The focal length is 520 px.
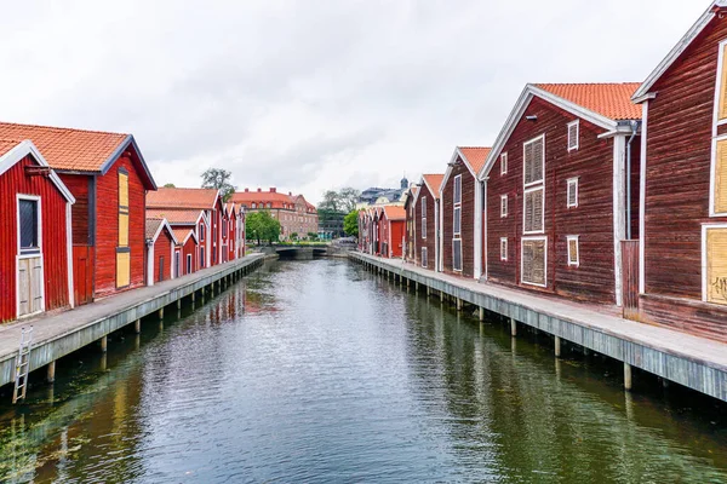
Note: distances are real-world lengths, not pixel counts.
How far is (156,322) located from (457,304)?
14954 millimetres

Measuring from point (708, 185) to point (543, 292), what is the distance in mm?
10125

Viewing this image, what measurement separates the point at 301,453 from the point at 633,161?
1417 cm

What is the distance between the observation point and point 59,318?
16156 millimetres

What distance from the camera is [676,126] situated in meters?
13.7

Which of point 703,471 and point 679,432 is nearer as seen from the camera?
point 703,471

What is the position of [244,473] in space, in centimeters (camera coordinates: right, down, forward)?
(-203, 395, 877)

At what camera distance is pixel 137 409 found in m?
11.8

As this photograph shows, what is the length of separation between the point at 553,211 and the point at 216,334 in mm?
14900

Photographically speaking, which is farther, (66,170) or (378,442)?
(66,170)

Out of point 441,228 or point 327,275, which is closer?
point 441,228

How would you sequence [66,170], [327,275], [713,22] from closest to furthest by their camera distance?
[713,22]
[66,170]
[327,275]

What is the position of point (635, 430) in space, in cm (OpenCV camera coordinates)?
(550, 381, 1041)

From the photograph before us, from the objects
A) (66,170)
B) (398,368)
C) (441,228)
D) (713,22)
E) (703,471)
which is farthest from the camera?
(441,228)

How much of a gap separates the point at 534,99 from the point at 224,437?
19.2 metres

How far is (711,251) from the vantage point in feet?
40.8

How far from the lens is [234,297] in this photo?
35.1 meters

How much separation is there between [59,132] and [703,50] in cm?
2399

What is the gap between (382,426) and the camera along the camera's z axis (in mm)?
10844

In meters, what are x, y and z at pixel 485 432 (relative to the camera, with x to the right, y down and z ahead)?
(2.48, 3.88, 10.48)

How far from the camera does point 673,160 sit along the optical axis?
543 inches

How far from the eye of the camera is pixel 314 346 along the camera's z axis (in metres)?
18.8

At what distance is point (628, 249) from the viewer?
639 inches
